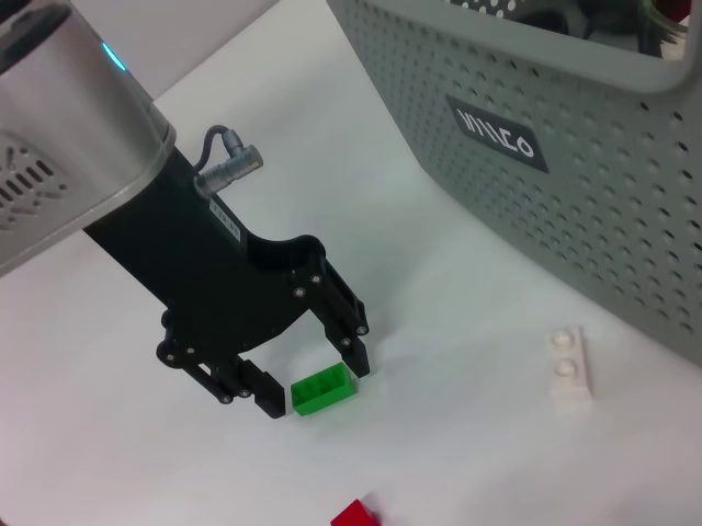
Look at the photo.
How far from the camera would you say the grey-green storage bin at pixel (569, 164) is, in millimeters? 227 millimeters.
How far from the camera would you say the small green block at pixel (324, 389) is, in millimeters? 347 millimeters.
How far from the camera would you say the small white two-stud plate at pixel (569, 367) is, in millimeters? 289 millimeters.
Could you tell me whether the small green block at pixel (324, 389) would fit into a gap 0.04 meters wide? Yep.
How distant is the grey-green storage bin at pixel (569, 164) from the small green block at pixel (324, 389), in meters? 0.180 meters.
